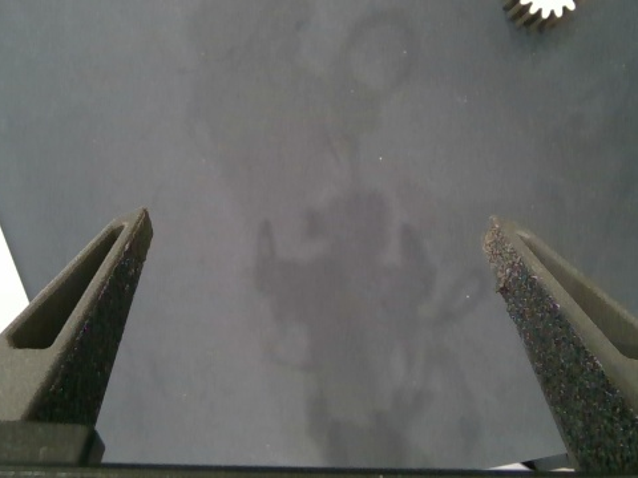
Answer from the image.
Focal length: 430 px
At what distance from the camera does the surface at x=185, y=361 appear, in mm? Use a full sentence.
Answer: From the viewpoint of this photo, the surface at x=185, y=361 is 331 millimetres away.
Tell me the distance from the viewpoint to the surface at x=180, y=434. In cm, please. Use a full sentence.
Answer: The camera is separated from the surface at x=180, y=434 by 33.8 centimetres.
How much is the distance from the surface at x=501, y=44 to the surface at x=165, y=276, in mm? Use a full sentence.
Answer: The distance from the surface at x=501, y=44 to the surface at x=165, y=276 is 296 millimetres.
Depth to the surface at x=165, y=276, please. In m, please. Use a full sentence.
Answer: The range from the camera to the surface at x=165, y=276 is 0.323 metres.
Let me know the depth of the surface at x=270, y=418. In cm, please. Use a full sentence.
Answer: From the viewpoint of this photo, the surface at x=270, y=418 is 33.7 centimetres away.
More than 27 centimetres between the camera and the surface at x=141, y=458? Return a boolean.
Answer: True
